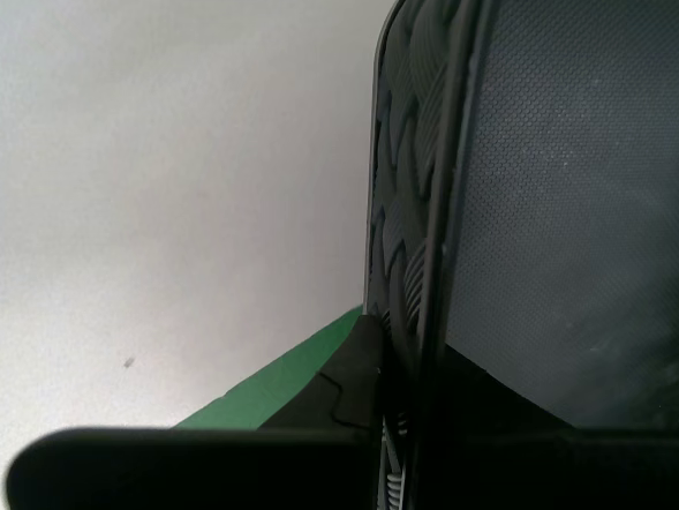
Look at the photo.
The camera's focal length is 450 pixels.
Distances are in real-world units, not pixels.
**How far is pixel x=355, y=21 away from pixel x=123, y=170?**
Approx. 93 mm.

**Need depth of pixel x=253, y=211 from the camera.**
Approx. 164 mm.

**does pixel x=483, y=376 sit further than 45 mm away from the lens
Return a boolean.**
True

**What depth would a depth sensor at the camera report for pixel x=279, y=211?**
Approx. 166 mm.

**camera to pixel x=352, y=83 distance pls**
Approx. 160 mm.

**Pixel x=123, y=170 closer than 300 mm to the lens? Return a boolean.**
True

**I'd like the distance from the camera to pixel x=355, y=21.**
Approx. 154 mm.

**what depth is pixel x=287, y=98 at**
Approx. 157 mm.

